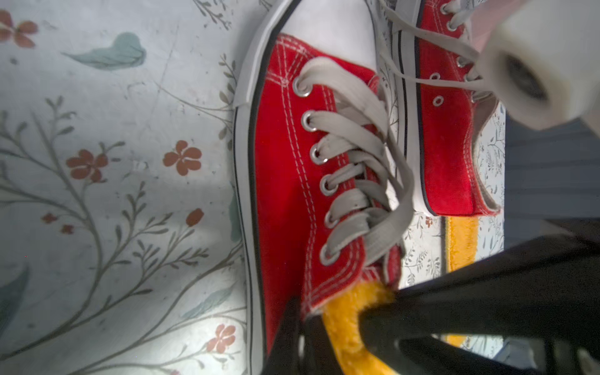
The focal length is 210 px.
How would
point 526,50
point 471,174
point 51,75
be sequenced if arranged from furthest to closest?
point 471,174
point 51,75
point 526,50

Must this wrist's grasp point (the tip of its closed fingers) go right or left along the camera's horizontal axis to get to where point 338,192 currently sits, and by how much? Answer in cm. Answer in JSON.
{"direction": "right", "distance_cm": 1.9}

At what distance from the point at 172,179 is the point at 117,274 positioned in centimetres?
4.5

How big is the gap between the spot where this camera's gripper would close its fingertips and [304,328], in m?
0.021

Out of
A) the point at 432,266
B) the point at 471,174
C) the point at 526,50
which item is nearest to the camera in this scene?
the point at 526,50

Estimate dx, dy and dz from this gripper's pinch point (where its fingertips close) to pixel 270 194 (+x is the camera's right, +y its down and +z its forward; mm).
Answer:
(-14, -47, 9)

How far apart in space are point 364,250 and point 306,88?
0.079m

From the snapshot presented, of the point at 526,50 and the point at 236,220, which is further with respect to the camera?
the point at 236,220

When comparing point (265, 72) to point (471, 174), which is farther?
point (471, 174)

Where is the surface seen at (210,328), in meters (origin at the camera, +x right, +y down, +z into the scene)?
(-0.049, 0.072, 0.115)

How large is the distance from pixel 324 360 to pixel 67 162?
0.117m

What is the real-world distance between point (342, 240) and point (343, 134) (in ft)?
0.162

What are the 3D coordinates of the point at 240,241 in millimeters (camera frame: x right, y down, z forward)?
(-35, 30, 125)

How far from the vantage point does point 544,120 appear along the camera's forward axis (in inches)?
2.42

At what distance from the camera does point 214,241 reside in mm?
117

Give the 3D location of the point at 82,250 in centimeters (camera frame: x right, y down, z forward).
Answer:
(-9.0, 2.4, 8.6)

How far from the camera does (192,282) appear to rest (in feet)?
0.361

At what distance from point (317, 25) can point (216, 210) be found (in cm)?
11.6

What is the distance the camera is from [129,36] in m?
0.096

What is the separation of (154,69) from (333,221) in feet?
0.358

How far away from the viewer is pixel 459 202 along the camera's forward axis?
0.185 meters

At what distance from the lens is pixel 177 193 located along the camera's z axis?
106 millimetres

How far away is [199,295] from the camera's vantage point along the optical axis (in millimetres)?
112

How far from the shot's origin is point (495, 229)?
1.427ft

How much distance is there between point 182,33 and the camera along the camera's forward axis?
108 millimetres

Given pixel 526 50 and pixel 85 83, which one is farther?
pixel 85 83

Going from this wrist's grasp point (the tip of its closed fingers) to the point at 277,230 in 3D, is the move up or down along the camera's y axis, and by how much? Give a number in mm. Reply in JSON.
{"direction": "up", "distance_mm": 31}
